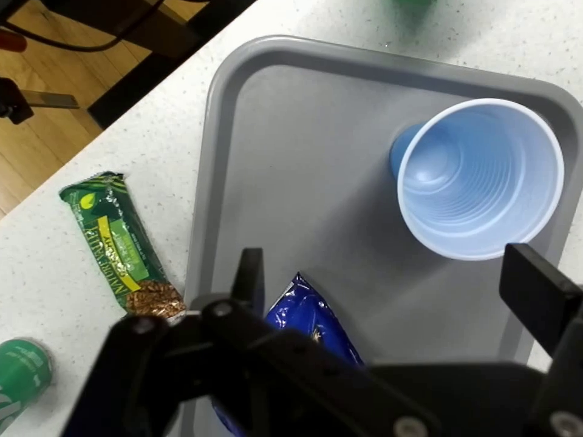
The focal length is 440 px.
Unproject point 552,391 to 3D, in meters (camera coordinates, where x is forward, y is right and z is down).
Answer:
(0.075, 0.044, 0.029)

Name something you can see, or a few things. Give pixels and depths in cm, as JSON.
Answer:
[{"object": "grey tray", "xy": [302, 152], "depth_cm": 36.4}, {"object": "blue cup", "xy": [478, 182], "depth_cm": 32.4}, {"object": "blue snack bag", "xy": [313, 315], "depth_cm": 37.2}]

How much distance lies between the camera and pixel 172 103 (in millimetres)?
360

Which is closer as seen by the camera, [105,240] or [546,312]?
[546,312]

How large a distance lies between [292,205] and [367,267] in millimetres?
85

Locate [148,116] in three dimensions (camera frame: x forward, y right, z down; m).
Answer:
(0.363, -0.117, -0.083)

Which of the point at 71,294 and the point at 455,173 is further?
the point at 71,294

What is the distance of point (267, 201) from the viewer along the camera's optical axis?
14.76 inches

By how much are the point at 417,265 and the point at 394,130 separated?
0.119 m

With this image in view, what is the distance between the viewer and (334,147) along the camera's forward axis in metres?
0.362

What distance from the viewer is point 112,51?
3.887 ft

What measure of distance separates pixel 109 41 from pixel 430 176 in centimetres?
110.2

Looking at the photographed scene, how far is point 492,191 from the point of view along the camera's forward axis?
303 mm

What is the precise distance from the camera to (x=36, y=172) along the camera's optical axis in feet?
4.178

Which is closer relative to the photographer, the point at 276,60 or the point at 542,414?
the point at 542,414

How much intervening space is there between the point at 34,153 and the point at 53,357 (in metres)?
1.030

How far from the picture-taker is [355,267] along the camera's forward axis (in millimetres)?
386

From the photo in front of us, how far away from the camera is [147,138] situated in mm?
367
